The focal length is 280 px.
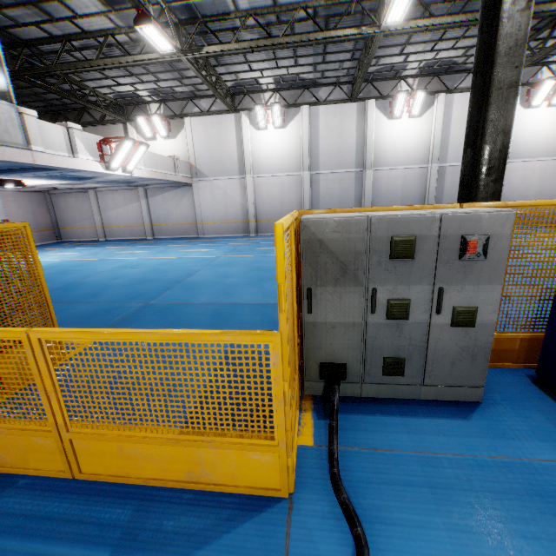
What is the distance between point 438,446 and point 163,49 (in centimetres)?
1323

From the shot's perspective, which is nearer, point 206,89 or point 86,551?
point 86,551

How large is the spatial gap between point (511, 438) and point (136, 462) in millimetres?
3584

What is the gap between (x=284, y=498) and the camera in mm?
2316

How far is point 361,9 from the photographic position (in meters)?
9.91

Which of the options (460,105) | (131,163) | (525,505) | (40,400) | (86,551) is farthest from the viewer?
(460,105)

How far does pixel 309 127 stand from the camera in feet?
58.2

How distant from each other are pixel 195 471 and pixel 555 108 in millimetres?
24526

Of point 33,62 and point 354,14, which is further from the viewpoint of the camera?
point 33,62

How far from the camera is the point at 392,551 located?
194 cm

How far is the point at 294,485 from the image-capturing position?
2367 millimetres

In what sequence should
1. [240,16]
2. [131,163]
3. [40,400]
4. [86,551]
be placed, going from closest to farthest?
1. [86,551]
2. [40,400]
3. [240,16]
4. [131,163]

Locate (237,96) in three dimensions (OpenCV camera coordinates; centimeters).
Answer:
(-261, -1169, 1794)

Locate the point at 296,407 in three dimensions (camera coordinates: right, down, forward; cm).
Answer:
(21, 149, 320)

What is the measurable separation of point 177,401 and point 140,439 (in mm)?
1200

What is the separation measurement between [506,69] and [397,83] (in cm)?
1634

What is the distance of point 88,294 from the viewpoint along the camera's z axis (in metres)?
8.15

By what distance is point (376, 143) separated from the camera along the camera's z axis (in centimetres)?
1767

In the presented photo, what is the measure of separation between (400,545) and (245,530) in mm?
1119

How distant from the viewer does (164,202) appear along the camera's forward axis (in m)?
20.6

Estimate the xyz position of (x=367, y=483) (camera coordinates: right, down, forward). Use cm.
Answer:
(78, 178, 240)

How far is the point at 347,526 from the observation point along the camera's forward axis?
6.89ft
